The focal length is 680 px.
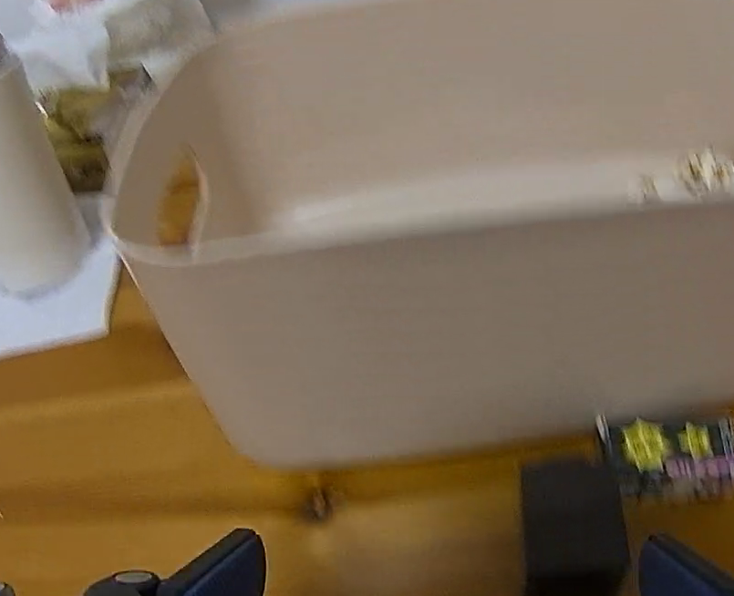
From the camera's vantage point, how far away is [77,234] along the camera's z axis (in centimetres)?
39.0

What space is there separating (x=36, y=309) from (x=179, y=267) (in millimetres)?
245

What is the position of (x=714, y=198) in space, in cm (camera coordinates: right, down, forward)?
(9.0, -2.8, 16.1)

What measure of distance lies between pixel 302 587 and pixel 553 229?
0.149 metres

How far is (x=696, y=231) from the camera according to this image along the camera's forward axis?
0.170 metres

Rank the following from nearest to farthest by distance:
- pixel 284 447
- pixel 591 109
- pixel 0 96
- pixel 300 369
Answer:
pixel 300 369, pixel 284 447, pixel 0 96, pixel 591 109

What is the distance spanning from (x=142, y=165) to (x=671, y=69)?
27.7cm

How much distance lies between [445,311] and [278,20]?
20.6cm

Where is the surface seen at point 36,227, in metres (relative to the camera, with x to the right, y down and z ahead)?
(-0.192, -0.045, 0.360)

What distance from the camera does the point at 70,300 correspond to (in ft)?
1.212

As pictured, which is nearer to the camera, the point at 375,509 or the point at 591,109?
the point at 375,509

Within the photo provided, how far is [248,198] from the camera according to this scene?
35.7 cm

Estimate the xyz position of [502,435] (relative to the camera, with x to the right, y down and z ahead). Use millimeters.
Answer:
(48, 48, 234)

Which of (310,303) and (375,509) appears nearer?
(310,303)

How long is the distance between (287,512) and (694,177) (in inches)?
10.61

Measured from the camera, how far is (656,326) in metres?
0.197

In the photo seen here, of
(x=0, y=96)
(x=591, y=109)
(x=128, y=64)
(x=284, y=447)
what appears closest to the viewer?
(x=284, y=447)

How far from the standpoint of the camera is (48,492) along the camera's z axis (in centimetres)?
27.2

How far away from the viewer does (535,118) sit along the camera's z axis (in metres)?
0.359

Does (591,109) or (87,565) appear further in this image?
(591,109)

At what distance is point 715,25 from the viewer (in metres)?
0.313

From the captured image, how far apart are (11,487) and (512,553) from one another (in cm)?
22.5

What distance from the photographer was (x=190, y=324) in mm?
194
